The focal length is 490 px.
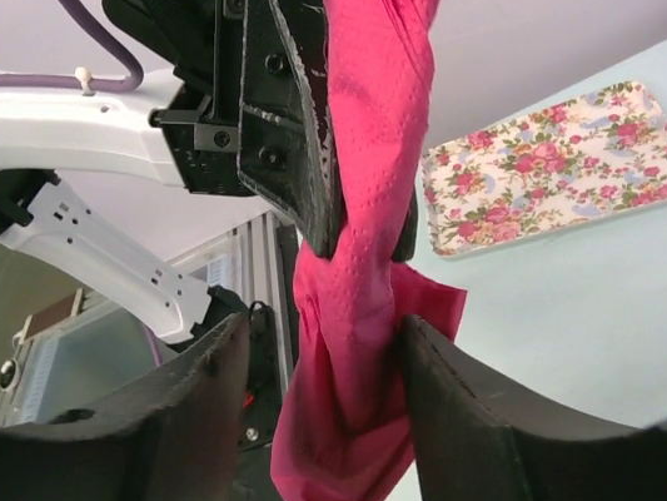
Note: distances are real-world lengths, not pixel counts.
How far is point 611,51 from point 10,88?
2.557 feet

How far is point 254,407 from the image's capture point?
1.925ft

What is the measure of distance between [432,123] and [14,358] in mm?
892

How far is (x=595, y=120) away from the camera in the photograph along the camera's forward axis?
2.099ft

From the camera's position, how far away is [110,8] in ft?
0.787

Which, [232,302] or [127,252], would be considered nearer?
[127,252]

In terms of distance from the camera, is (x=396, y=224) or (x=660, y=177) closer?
(x=396, y=224)

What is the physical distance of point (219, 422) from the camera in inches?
4.15

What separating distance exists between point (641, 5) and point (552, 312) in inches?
19.58

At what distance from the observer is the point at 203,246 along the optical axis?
87.9 cm

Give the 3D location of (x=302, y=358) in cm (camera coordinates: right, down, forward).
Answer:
(-0.9, 3.0, 13.5)

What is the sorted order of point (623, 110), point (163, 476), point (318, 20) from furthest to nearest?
point (623, 110) > point (318, 20) > point (163, 476)

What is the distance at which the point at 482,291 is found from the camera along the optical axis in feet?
1.843

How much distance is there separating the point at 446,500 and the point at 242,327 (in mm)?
68

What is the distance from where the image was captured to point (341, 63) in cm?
10.5

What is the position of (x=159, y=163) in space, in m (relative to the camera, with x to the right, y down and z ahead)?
(-0.108, -0.054, 0.303)

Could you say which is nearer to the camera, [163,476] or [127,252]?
[163,476]

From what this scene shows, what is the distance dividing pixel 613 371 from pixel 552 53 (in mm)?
499

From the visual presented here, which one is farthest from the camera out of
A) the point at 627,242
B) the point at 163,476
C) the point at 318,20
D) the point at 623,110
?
the point at 623,110

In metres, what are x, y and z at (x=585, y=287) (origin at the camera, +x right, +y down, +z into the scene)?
(0.262, 0.039, 0.510)

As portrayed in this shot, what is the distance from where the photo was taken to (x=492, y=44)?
712 millimetres

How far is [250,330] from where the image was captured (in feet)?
2.117

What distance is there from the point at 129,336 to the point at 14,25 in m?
0.477
